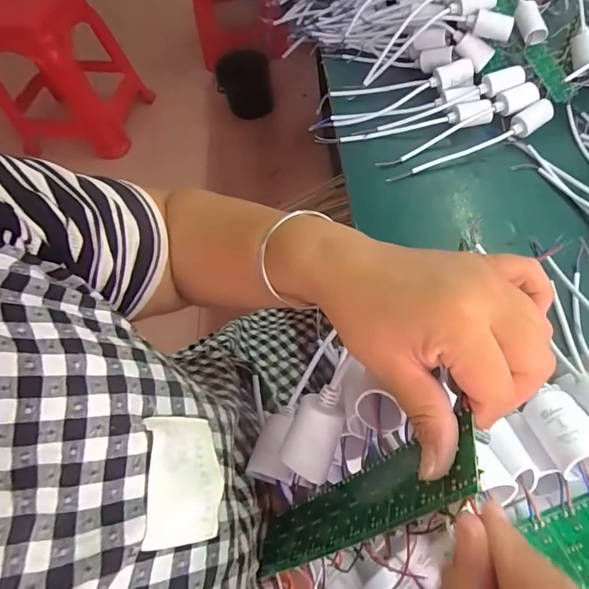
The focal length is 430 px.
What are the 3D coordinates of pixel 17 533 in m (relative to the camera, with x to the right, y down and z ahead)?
(-0.097, 0.085, 0.177)

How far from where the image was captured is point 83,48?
1.644m

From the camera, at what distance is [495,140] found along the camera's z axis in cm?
46.8

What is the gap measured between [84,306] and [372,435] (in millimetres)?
175

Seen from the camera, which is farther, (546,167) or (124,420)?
(546,167)

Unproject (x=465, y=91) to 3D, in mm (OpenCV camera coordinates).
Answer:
(213, -251, 493)

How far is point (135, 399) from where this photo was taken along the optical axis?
228mm

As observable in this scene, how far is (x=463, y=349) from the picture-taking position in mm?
170

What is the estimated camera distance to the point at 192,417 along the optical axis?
0.248 m

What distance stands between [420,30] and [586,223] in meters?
0.311

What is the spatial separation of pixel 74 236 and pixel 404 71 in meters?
0.498

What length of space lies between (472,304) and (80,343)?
7.07 inches

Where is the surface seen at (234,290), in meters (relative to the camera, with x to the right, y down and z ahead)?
(-0.039, -0.004, 0.313)

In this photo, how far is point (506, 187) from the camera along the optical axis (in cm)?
45.5

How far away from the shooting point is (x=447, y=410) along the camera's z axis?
0.184m

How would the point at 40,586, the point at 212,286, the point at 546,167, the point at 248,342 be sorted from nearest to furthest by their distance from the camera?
the point at 40,586 → the point at 212,286 → the point at 546,167 → the point at 248,342

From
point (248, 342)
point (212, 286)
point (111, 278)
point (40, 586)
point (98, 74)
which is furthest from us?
point (98, 74)

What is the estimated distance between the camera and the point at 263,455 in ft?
1.047

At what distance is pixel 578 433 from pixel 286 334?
1.307ft

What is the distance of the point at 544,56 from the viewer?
0.472 meters

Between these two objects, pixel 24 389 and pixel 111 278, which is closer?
pixel 24 389

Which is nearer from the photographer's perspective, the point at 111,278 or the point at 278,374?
the point at 111,278

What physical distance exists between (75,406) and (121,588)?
7.6cm
